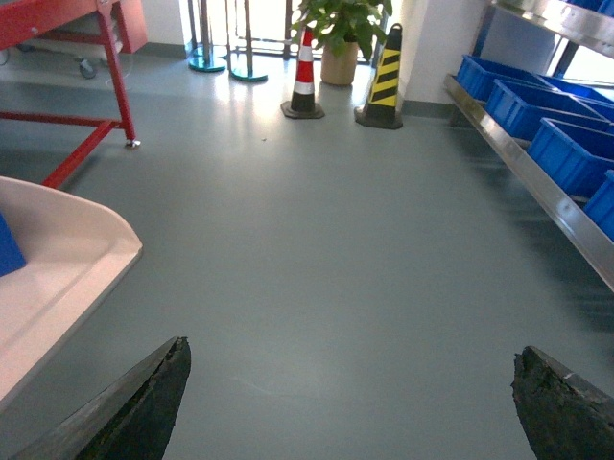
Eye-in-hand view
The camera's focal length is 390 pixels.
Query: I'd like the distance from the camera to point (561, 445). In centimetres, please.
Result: 7.9 cm
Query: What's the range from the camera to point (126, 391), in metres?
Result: 0.076 m
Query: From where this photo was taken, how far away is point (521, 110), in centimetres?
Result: 188.1 cm
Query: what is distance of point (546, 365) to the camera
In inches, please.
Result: 3.6 in
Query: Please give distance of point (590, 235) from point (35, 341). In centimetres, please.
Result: 164.8 cm
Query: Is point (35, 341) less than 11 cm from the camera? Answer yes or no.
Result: no
